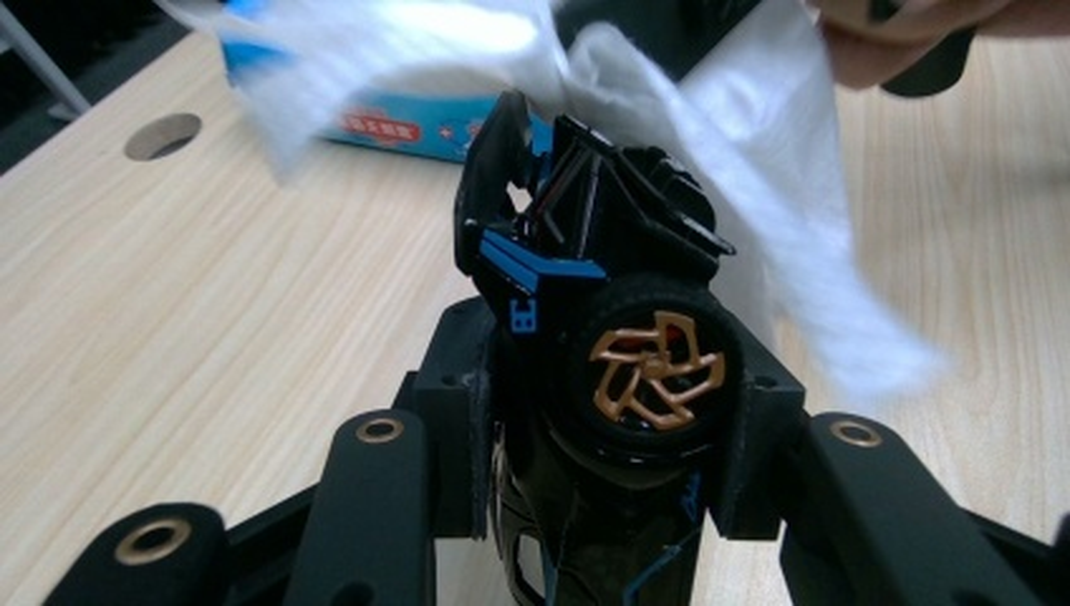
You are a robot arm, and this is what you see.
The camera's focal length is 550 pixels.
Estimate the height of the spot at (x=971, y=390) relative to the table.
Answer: 0 millimeters
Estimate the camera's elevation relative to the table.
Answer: 190 millimeters
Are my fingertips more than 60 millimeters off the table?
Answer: Yes
